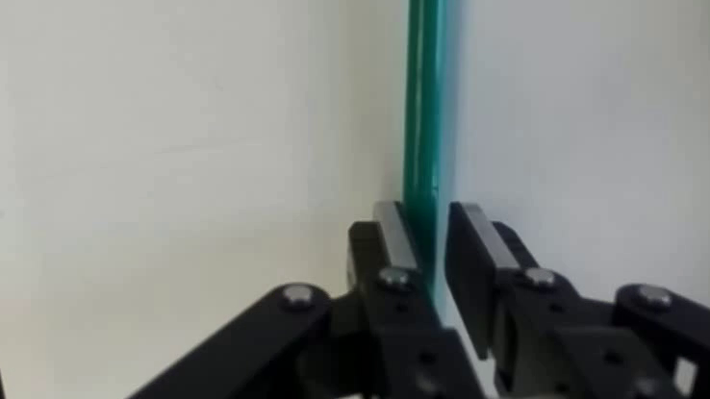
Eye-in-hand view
Along the camera's viewing axis, the spot at pixel <675, 143> is 7.2 in out.
The camera sees the spot at pixel <19, 330> at a depth of 6.6 in.
The depth at the spot at pixel <398, 87> is 6.7 in.
